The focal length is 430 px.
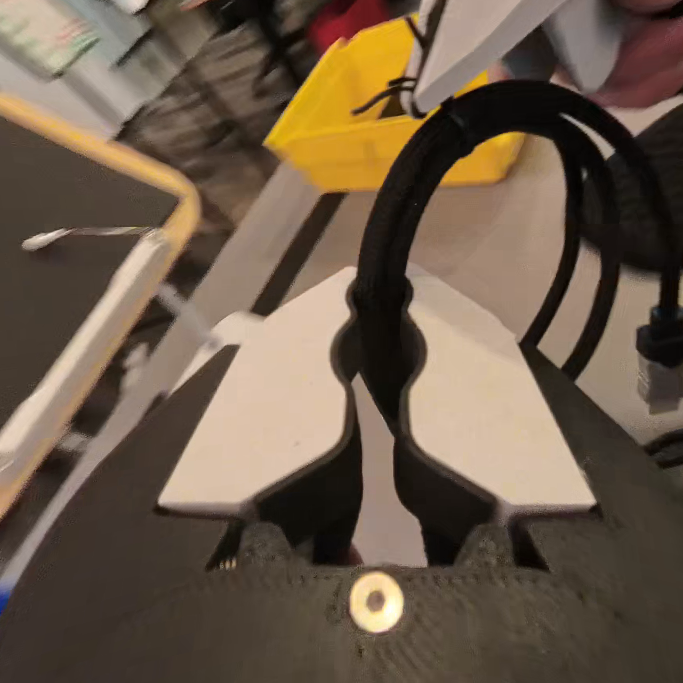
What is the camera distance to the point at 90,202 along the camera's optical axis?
1.263 ft

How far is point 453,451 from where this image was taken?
7.1 centimetres

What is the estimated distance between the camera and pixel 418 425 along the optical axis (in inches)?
2.97

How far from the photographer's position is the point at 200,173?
112.54 inches

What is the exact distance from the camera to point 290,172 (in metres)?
0.683

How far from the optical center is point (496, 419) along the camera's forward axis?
75 millimetres

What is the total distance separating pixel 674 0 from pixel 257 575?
155mm

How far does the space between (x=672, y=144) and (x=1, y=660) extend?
0.466m

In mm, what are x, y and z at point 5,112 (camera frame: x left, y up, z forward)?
(295, 205, 394)

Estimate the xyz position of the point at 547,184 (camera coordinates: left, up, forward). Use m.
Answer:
(-0.209, 0.158, 0.400)

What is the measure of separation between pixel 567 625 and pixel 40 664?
0.191ft

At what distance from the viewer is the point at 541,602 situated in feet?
0.164

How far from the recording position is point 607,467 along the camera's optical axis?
0.217ft

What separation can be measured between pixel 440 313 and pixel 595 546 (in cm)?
5.7

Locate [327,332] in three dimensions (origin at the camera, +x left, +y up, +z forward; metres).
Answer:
(0.003, 0.002, 0.098)

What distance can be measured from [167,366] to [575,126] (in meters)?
0.572

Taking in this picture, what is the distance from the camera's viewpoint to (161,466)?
0.073 m
